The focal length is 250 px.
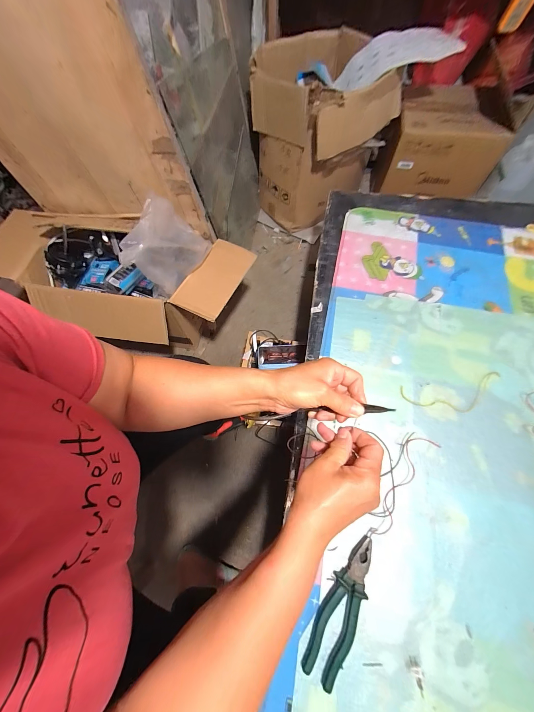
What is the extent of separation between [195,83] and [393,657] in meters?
1.220

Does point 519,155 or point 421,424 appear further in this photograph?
point 519,155

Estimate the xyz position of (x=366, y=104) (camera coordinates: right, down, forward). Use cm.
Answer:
(28.2, -71.2, 70.0)

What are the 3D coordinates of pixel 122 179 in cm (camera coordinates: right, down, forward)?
(-35.9, -44.1, 61.6)

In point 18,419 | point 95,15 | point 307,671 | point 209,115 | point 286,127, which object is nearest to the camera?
point 18,419

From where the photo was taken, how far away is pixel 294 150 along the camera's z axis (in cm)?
84.0

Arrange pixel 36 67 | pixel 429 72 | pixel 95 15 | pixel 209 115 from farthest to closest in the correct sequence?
pixel 429 72
pixel 209 115
pixel 36 67
pixel 95 15

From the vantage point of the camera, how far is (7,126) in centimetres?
54.6

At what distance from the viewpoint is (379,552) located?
1.358ft

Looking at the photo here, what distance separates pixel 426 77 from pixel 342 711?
5.776 ft

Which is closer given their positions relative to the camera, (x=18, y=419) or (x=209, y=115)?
(x=18, y=419)

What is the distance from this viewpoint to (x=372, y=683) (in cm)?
35.4

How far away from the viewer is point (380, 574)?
400 mm

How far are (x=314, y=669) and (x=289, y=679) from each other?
4.0 centimetres

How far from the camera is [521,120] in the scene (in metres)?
1.003

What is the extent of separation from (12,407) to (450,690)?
2.111 feet

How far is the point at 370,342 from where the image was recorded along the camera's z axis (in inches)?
22.82

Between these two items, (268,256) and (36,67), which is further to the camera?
(268,256)

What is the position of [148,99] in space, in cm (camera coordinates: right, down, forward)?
(-22.8, -49.1, 47.3)

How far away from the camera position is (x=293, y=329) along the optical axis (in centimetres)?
92.6

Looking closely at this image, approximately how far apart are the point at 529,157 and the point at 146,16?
52.74 inches

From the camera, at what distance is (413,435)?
49.0cm

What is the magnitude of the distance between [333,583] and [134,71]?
0.945 meters
